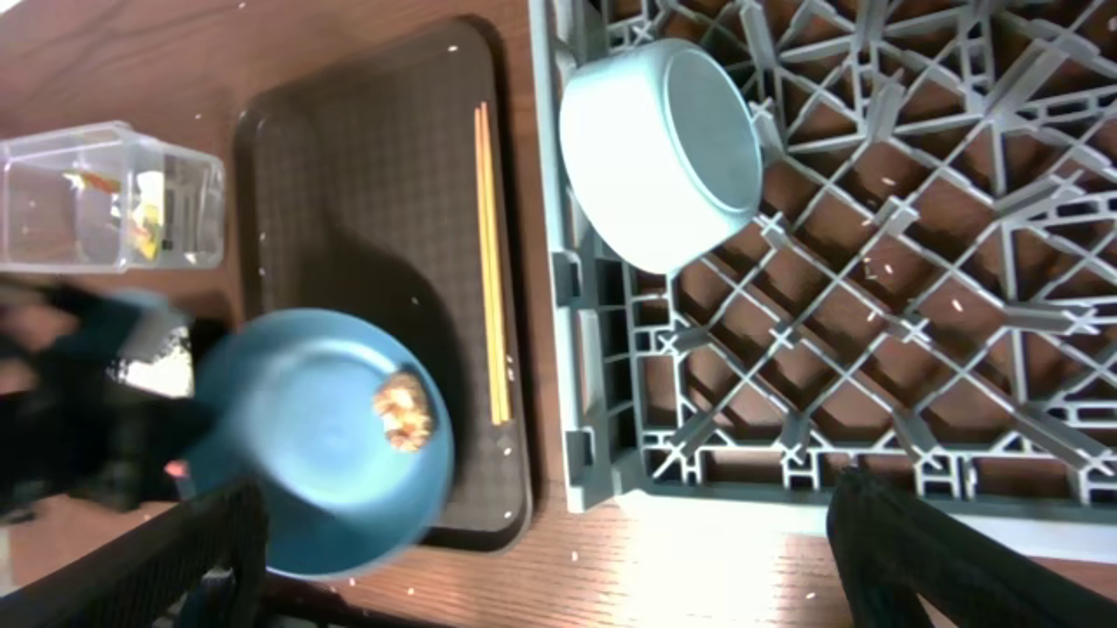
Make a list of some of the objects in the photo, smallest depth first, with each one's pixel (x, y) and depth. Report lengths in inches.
- white dish rack: [941, 306], 12.0 in
- wooden chopsticks: [489, 238], 16.8 in
- dark brown tray: [355, 178], 19.2 in
- clear plastic container: [98, 197], 26.3 in

